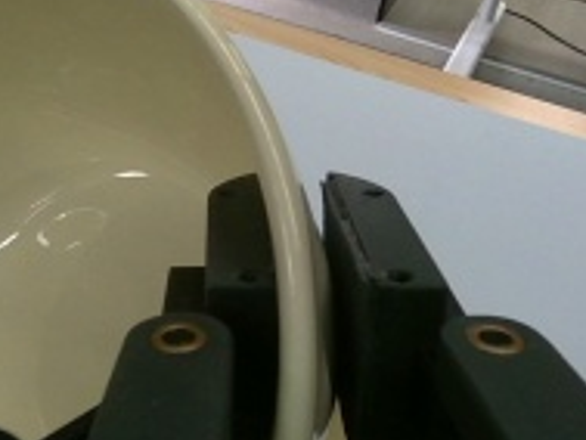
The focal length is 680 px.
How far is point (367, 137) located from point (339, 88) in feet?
0.171

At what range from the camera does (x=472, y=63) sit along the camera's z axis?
1.766 meters

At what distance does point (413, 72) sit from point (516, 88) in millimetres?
1462

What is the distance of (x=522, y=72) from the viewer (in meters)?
1.826

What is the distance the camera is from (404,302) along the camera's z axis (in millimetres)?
75

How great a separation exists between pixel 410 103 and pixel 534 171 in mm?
87

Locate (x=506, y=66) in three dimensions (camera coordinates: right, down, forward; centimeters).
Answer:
(56.7, -41.2, 183.3)

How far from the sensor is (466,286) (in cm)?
32.7

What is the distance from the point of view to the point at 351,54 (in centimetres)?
49.6

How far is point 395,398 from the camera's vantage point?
0.076 metres

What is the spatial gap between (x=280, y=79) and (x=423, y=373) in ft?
1.234

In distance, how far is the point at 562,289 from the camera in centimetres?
33.5

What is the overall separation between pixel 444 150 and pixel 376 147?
0.041 meters

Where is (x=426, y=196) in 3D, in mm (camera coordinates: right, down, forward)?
(71, -13, 370)

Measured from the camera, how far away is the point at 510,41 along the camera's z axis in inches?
76.37

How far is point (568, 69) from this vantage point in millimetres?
1868

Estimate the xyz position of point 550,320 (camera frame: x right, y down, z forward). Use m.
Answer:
(0.116, 0.045, 0.319)
